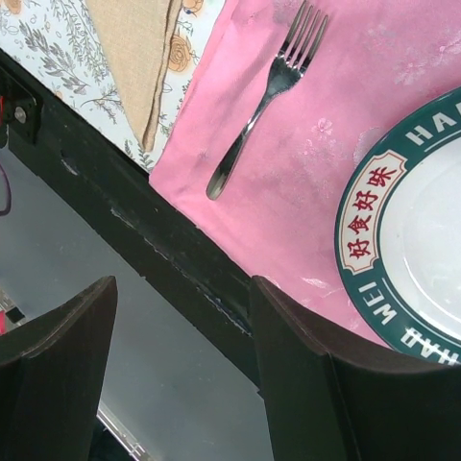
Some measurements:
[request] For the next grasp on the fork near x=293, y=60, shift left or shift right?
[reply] Confirmed: right.
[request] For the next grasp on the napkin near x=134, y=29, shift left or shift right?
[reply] Confirmed: left.
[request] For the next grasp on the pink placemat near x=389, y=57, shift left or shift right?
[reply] Confirmed: right.
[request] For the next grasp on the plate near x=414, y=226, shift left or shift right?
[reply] Confirmed: right.
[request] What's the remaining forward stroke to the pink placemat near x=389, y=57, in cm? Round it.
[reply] I'd say 13 cm.
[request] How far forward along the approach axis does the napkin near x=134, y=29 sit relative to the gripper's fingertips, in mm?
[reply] Looks like 243 mm.
